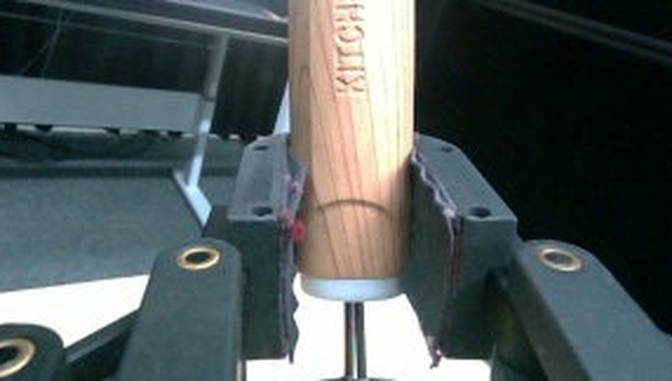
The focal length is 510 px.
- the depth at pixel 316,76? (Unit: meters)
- Around 0.10m
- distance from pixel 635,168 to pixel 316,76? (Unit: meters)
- Around 1.21m
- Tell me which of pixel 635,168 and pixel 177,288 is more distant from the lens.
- Pixel 635,168
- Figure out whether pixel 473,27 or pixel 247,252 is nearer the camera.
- Pixel 247,252
